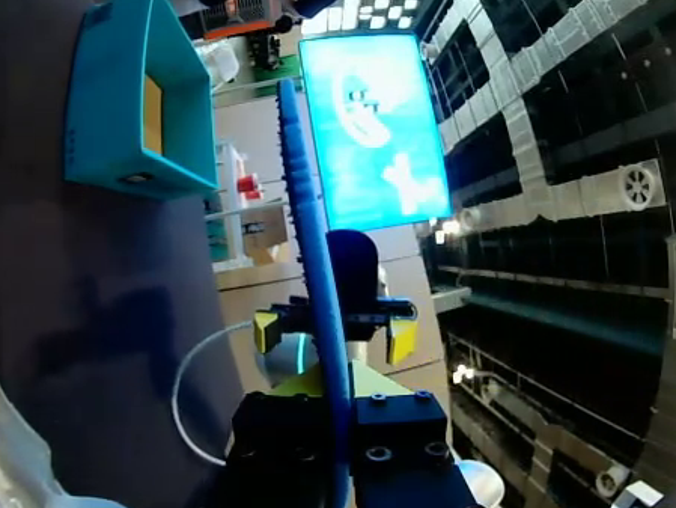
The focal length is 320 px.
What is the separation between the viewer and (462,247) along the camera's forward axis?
6900mm

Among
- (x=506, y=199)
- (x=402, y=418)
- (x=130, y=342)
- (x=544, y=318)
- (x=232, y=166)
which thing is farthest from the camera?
(x=506, y=199)

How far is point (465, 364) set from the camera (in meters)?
6.85

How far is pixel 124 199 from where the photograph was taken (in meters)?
0.47

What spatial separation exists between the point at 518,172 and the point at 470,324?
3.81 m

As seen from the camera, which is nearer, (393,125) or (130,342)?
(130,342)

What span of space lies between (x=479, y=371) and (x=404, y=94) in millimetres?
6584

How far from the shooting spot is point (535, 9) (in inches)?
119.41

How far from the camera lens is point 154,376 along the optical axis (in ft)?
1.57

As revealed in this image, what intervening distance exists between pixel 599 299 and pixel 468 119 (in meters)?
4.12

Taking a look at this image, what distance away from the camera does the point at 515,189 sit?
16.076 feet

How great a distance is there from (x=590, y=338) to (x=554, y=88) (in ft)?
12.24

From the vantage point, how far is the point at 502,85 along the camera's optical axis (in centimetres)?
437.0

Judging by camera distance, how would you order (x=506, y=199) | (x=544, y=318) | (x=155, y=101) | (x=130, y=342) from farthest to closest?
(x=506, y=199) > (x=544, y=318) > (x=155, y=101) > (x=130, y=342)

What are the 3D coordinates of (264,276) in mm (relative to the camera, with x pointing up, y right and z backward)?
(-165, -530, -2250)

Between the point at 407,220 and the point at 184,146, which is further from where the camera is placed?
the point at 407,220

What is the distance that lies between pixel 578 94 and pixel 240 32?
4335 mm

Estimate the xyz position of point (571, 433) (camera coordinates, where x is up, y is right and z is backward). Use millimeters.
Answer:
(-3108, 3907, -3665)

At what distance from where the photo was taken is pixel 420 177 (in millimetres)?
1533

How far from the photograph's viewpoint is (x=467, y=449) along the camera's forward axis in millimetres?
6522

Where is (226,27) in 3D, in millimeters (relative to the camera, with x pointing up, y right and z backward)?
(2202, -1116, -2415)

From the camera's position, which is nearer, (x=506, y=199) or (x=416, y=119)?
(x=416, y=119)

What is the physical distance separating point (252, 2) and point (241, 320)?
2.78 meters
